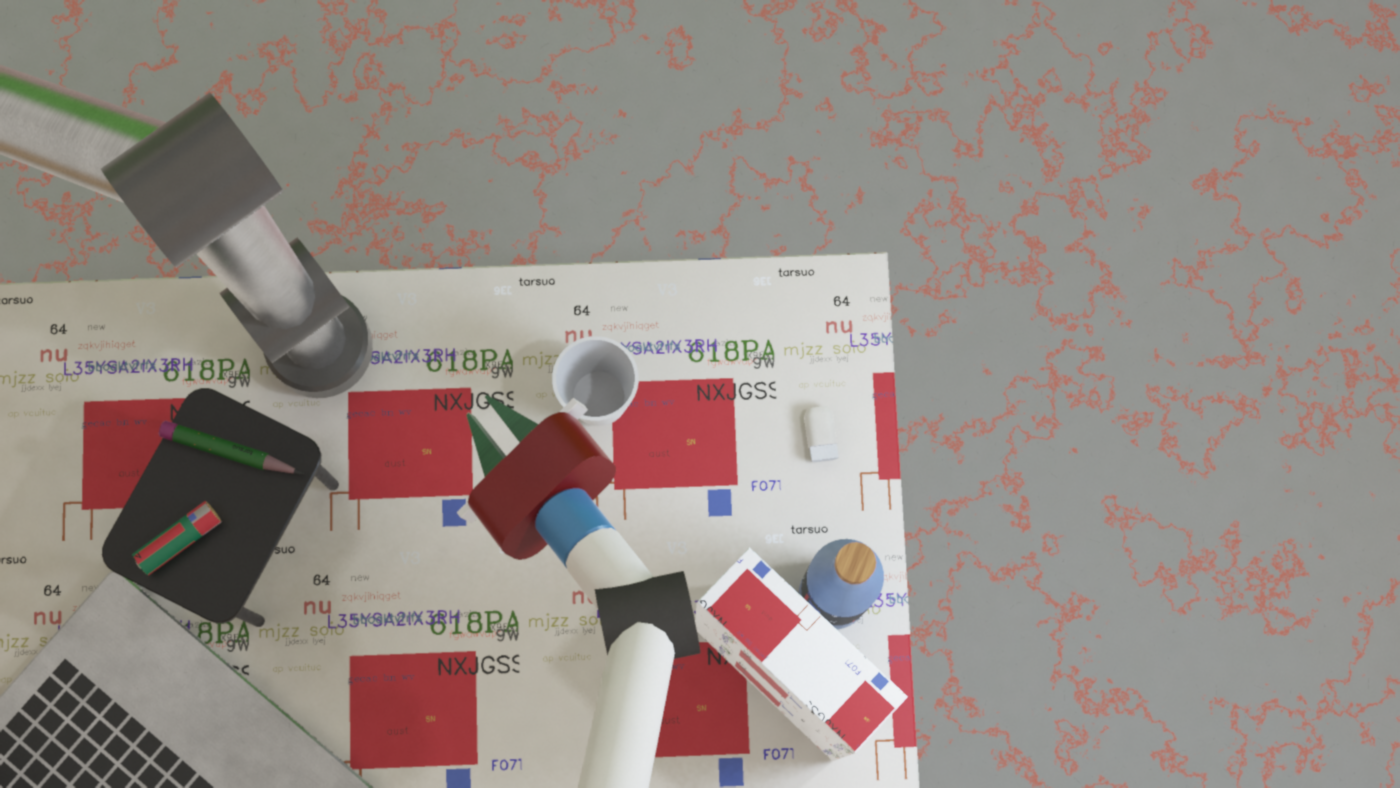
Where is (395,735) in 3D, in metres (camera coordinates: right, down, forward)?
(-0.257, 0.288, 1.745)

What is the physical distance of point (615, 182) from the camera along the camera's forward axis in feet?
8.441

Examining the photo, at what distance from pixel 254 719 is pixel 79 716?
14.6cm

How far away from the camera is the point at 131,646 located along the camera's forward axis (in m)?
1.745

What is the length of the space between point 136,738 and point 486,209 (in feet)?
3.290

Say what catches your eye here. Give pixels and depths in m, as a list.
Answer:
- cup [596, 378]: 1.804 m
- bottle [843, 581]: 1.565 m

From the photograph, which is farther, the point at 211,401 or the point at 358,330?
the point at 358,330

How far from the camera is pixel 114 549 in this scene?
1.639 m

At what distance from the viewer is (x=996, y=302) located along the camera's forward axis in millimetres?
2547

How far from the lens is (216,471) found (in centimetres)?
165.2

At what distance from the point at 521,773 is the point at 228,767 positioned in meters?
0.244

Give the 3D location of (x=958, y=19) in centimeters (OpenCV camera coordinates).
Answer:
(32.7, -47.4, 262.1)

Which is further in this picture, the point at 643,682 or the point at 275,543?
the point at 275,543

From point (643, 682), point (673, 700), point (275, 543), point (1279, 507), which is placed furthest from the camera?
point (1279, 507)

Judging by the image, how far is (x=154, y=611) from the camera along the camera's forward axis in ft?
5.747

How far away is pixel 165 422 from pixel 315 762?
1.030 feet

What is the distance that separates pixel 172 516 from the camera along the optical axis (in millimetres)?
1644

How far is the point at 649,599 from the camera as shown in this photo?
138.8 cm
